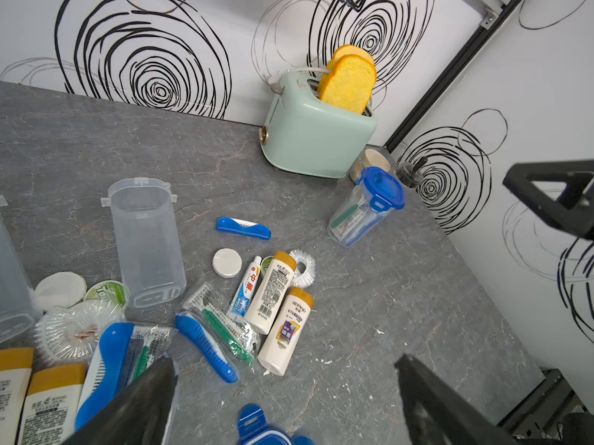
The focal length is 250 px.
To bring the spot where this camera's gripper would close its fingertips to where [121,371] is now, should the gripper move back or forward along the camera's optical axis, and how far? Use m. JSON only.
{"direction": "forward", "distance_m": 0.151}

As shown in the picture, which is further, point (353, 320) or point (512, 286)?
point (512, 286)

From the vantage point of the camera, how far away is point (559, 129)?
0.600 meters

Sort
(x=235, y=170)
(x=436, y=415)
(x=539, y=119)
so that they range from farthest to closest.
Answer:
1. (x=539, y=119)
2. (x=235, y=170)
3. (x=436, y=415)

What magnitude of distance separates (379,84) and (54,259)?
81.4 centimetres

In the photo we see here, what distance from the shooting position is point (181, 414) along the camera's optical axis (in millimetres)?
266

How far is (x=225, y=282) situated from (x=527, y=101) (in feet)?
2.677

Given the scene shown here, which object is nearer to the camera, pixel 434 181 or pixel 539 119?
pixel 539 119

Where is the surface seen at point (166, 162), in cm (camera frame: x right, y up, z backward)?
(-24.3, 10.3, -45.0)

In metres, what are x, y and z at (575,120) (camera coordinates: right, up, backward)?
(0.611, 0.210, -0.580)

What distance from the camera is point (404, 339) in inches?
18.17

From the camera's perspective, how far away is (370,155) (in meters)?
0.653

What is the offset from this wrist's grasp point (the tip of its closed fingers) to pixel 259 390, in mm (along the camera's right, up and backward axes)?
(-44, -150, -219)

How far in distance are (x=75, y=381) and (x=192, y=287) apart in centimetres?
14.0

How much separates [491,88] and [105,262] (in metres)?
0.956

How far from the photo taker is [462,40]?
2.373 ft

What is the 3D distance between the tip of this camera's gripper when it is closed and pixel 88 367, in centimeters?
27.4

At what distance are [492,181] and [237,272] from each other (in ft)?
2.386

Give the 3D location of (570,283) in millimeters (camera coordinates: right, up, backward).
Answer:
(611, -127, -586)

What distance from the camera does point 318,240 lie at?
51.1 centimetres

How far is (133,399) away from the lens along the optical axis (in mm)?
68

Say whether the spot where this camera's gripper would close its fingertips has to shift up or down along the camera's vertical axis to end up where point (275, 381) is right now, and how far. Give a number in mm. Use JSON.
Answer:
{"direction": "down", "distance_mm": 147}

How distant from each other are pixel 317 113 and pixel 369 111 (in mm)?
154

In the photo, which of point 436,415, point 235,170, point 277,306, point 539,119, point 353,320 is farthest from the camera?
point 539,119

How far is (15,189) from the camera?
1.030 feet

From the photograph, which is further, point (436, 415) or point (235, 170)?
point (235, 170)

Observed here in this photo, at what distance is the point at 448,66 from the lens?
0.773 m
